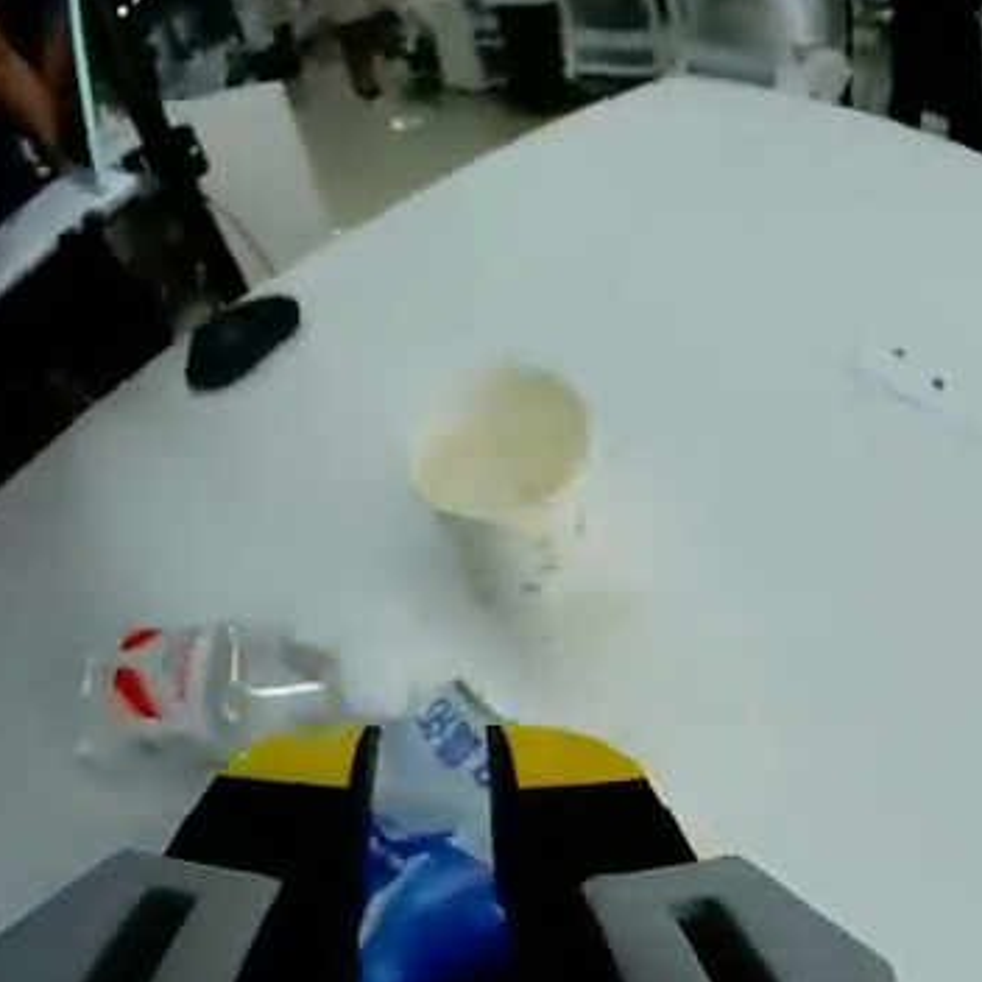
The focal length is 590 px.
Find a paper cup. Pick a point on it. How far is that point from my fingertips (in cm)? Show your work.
Where the fingertips would meet: pixel (464, 685), depth ~ 12.8 cm
Paper cup: pixel (500, 467), depth ~ 19.7 cm
Ahead = object depth - fingertip depth = 19.7 - 12.8 = 6.9 cm
Right of the fingertips ~ 1.8 cm
Down from the fingertips ~ -4.8 cm
Total distance = sqrt(ahead**2 + right**2 + down**2) = sqrt(6.9**2 + 1.8**2 + (-4.8)**2) = 8.6 cm
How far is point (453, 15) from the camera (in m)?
2.960
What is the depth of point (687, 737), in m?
0.183
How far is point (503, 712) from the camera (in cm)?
21.2
